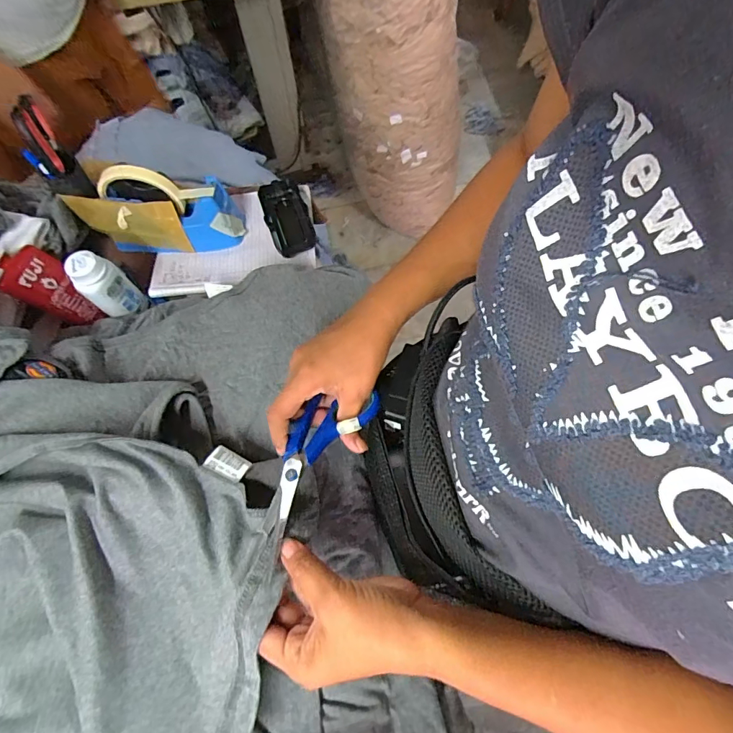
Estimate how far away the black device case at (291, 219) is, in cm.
54.8
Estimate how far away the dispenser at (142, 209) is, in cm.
51.5
